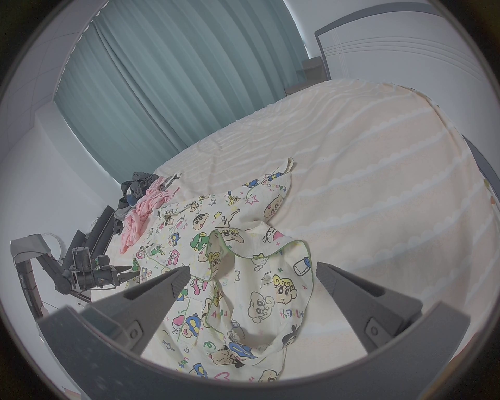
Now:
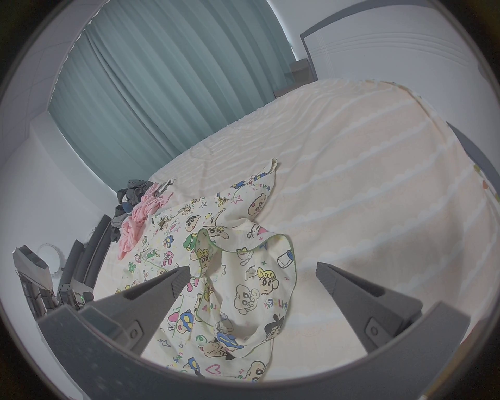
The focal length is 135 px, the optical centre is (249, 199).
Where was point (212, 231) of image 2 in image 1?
[226, 234]
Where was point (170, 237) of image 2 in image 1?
[176, 234]
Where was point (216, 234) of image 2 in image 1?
[231, 238]
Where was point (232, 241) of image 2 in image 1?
[247, 245]
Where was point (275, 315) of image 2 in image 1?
[293, 326]
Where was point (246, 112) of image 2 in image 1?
[256, 108]
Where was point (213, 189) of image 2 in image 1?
[222, 186]
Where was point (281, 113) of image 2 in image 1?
[294, 111]
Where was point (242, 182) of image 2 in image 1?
[255, 181]
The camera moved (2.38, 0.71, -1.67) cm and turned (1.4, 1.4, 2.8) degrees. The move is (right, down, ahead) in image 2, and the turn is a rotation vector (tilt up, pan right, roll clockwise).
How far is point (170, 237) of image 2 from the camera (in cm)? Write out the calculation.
Same point in image 1: (176, 234)
Lens distortion: too large to triangulate
Estimated depth ≈ 36.4 cm
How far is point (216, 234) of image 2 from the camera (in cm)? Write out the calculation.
Same point in image 1: (231, 238)
Lens distortion: small
With the camera's turn undone = (231, 238) rotated by (-1.4, -1.4, -2.8) degrees = (230, 243)
Parallax in x = 230 - 216 = 14 px
Pixels from centre = 230 - 249 = -19 px
Depth = (focal length * move right - pixels from centre * move ahead) / parallax = (135 * 2.38 - (-19) * (-1.67)) / 14 = (321.3 - 31.73) / 14 = 289.57 / 14 = 20.7 cm
